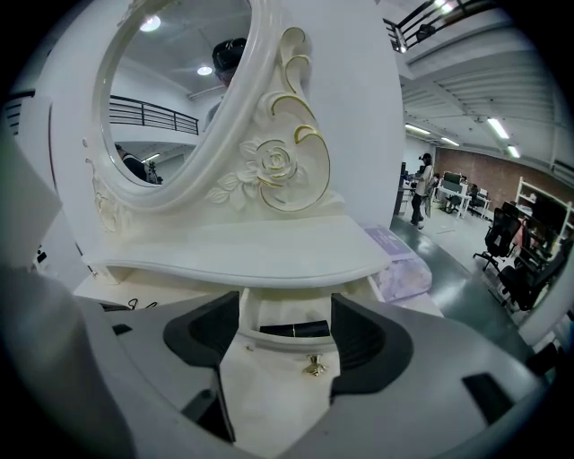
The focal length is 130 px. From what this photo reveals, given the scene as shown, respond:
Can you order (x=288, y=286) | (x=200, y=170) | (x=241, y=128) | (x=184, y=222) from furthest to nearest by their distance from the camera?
(x=184, y=222) → (x=200, y=170) → (x=241, y=128) → (x=288, y=286)

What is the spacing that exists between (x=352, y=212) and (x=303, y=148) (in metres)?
0.159

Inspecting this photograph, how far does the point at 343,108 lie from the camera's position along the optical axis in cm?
17.4

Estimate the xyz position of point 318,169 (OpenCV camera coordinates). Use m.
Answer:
(0.052, -0.090, 0.196)

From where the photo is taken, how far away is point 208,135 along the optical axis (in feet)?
0.530

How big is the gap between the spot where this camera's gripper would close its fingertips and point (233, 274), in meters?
0.052

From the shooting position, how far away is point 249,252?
0.163 metres

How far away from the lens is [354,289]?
161mm

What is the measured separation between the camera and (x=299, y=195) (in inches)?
8.48

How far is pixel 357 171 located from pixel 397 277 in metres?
0.191

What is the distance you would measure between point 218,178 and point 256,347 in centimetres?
23.5

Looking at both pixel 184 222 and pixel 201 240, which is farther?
pixel 184 222

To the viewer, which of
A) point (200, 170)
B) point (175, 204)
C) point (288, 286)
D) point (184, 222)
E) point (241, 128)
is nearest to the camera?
point (288, 286)

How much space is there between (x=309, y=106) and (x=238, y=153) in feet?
0.420

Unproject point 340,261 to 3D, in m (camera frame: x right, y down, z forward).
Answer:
(0.059, 0.035, 0.136)

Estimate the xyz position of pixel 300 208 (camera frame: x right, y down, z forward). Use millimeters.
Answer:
(24, -33, 224)

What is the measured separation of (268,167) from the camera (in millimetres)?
181

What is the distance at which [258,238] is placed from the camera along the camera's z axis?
194 mm

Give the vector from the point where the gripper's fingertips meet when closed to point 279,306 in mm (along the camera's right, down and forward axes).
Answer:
(-1, 54, 64)

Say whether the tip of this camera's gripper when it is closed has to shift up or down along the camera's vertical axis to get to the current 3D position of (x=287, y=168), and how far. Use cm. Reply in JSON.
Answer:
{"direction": "up", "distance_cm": 13.6}

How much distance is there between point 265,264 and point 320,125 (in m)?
0.223

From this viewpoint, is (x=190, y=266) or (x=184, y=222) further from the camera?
(x=184, y=222)

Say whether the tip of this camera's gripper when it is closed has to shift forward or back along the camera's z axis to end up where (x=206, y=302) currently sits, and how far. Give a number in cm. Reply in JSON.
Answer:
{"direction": "back", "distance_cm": 4.5}

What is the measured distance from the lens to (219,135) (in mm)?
162

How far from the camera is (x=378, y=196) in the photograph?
0.254 m

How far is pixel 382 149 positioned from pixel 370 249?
0.212 m
